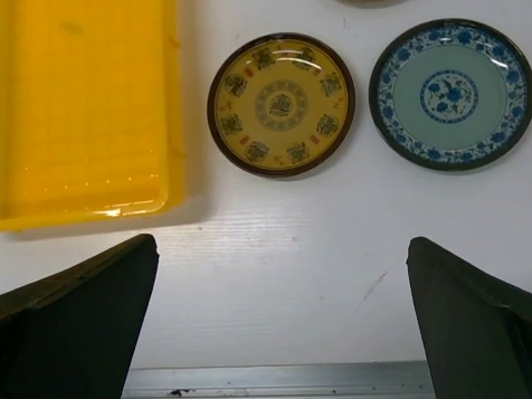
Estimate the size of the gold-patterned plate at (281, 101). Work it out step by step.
Real span: about 14.9 cm
Edge pixels: (208, 105), (354, 105)
Span in the image = 354 - 208 = 146 px
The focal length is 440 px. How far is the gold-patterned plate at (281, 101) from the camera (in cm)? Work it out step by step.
Depth = focal length * real span / span in the image = 440 * 14.9 / 146 = 44.9 cm
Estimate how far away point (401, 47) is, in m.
0.433
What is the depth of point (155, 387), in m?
0.430
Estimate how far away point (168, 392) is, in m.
0.426
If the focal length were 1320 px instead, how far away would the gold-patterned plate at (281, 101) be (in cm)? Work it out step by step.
Depth = focal length * real span / span in the image = 1320 * 14.9 / 146 = 134.7 cm
